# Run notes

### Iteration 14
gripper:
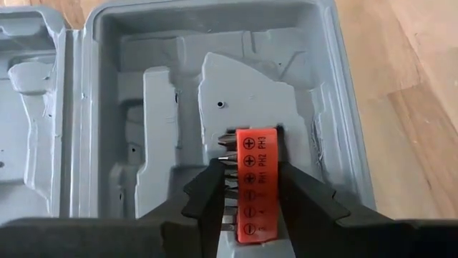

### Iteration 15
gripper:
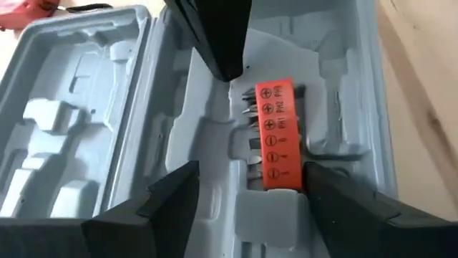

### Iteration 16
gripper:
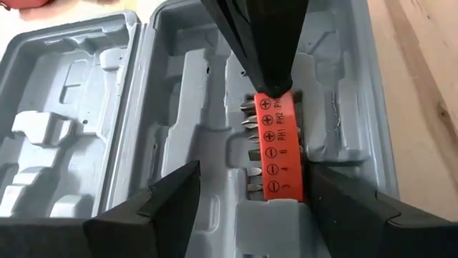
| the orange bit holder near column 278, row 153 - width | 1.7 centimeters |
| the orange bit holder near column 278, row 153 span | 4.5 centimeters |
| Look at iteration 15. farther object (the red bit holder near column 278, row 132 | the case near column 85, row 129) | The case |
